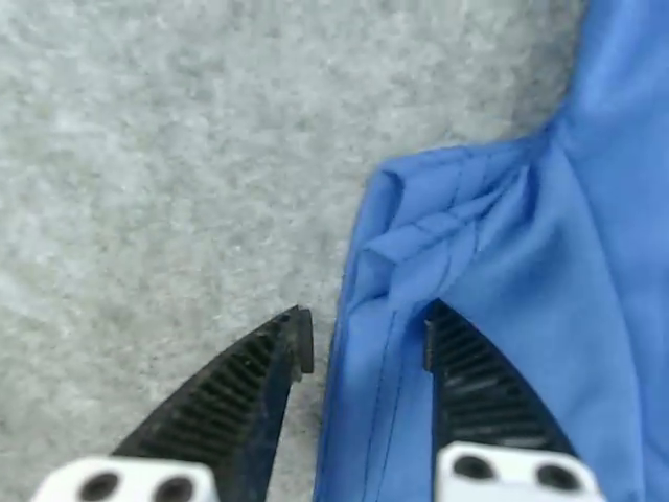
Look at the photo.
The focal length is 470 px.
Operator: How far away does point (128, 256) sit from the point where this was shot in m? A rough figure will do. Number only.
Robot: 0.11
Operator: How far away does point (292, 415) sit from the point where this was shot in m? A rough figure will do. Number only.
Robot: 0.14
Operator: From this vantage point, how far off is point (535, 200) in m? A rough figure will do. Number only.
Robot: 0.11
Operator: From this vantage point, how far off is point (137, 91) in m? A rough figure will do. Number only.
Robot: 0.10
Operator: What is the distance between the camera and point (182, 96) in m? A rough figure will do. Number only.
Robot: 0.10
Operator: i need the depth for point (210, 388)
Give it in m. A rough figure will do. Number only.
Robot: 0.10
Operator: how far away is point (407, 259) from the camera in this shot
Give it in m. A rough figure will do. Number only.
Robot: 0.11
